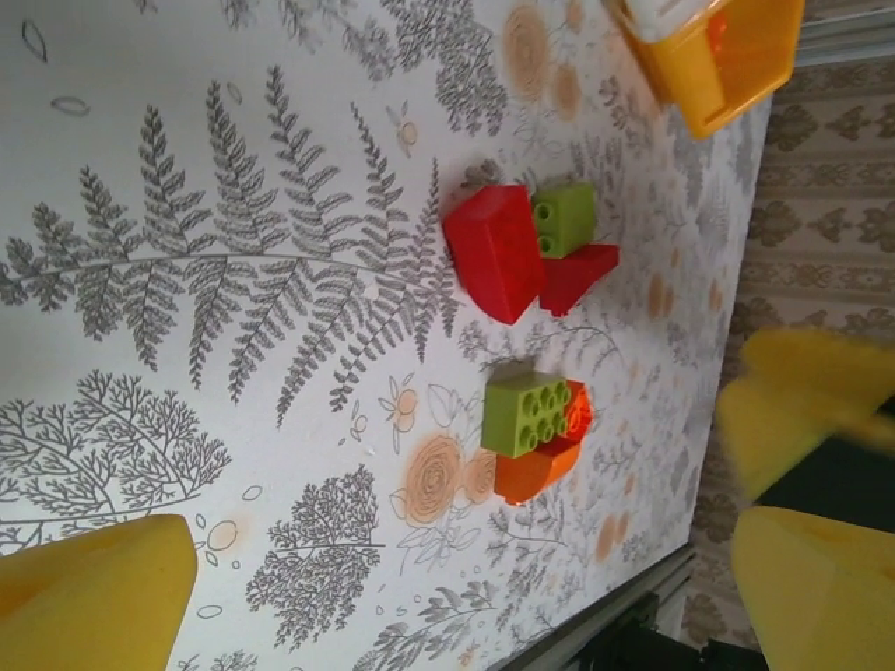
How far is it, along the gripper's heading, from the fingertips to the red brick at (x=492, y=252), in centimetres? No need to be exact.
13 cm
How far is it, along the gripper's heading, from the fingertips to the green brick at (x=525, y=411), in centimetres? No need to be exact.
14 cm
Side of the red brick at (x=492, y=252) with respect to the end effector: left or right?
right
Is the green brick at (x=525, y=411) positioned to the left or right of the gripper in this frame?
right
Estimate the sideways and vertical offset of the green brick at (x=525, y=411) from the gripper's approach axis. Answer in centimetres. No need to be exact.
right by 3 cm; down by 7 cm
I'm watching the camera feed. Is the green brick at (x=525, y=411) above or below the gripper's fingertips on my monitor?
above
